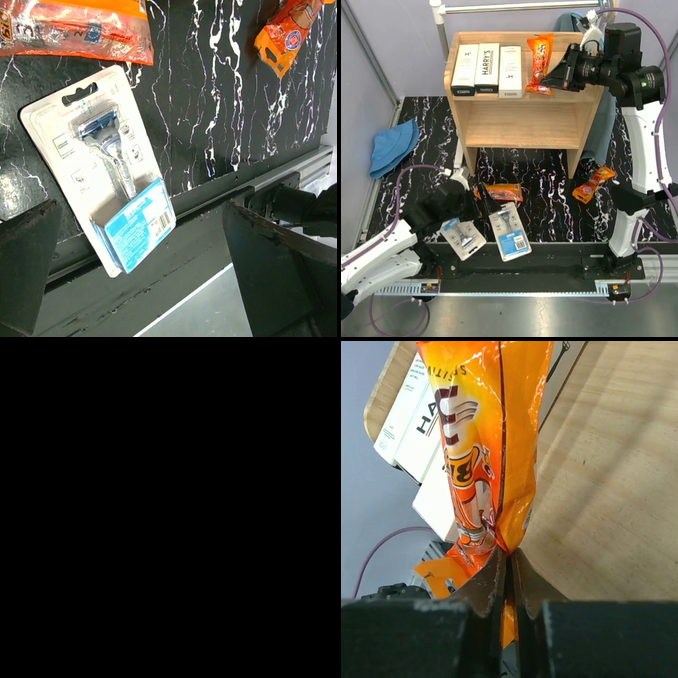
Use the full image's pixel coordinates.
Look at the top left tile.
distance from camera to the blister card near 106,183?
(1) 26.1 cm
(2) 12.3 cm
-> 1
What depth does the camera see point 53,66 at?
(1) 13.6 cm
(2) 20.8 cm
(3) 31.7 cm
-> 2
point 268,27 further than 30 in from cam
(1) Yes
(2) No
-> 2
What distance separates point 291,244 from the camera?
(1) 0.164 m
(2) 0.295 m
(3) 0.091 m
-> 3
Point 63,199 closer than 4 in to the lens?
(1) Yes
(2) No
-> 2
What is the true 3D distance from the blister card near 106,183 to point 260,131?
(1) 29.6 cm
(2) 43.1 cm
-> 1
